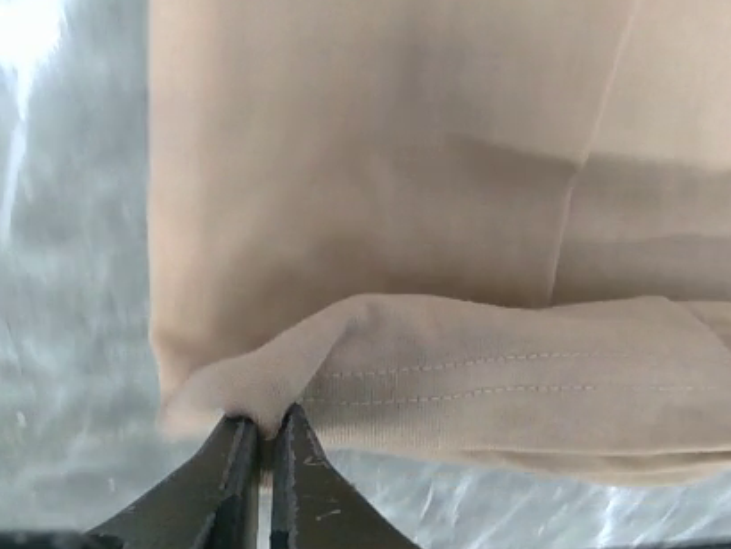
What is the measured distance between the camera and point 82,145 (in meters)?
0.168

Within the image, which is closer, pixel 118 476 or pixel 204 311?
pixel 204 311

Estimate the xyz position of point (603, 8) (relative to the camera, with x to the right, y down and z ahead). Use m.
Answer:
(0.057, -0.063, 0.178)

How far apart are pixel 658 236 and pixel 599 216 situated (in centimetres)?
2.4

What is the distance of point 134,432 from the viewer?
0.752 ft

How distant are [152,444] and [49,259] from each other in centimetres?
8.2

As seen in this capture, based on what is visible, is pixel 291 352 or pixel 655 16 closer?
pixel 291 352

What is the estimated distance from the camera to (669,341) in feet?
0.583

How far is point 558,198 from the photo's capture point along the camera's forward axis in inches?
7.99

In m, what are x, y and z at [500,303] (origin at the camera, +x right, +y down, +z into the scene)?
(0.040, 0.009, 0.213)

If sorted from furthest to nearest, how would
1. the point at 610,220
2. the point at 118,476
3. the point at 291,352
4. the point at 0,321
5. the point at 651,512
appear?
the point at 651,512 > the point at 118,476 > the point at 610,220 > the point at 0,321 > the point at 291,352

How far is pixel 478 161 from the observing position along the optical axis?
19.1cm

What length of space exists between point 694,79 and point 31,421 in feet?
0.720

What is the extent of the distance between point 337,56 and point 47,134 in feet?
0.236

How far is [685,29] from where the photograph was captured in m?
0.186

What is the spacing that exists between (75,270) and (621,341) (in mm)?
144

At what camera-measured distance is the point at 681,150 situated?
20.6 centimetres

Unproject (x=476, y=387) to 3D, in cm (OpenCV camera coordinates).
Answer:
(2.6, 2.7, 16.8)

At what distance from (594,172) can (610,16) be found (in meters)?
0.041

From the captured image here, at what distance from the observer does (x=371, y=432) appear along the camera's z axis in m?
0.165

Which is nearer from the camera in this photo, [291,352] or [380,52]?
[291,352]

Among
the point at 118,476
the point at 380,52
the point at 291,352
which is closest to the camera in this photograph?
the point at 291,352

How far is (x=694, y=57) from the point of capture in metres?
0.191
